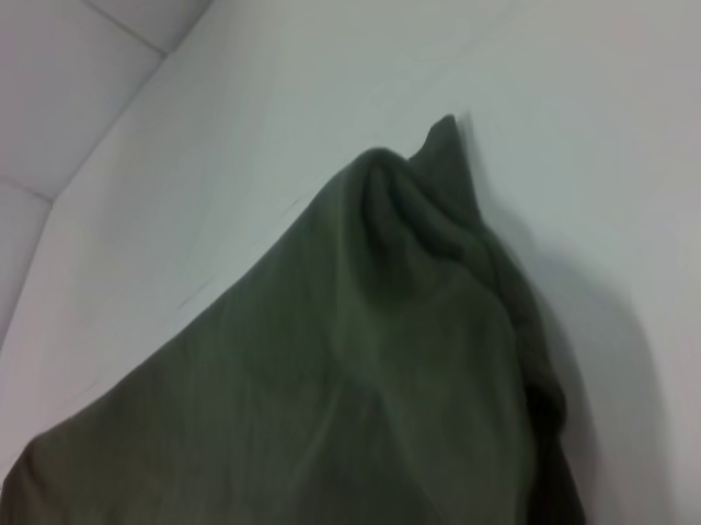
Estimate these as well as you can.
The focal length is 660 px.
* **lens-to-spot at pixel (413, 324) distance:** 27.4 centimeters
* **lens-to-spot at pixel (101, 69) distance:** 101.9 centimeters
* **lens-to-spot at pixel (20, 117) distance:** 107.6 centimeters
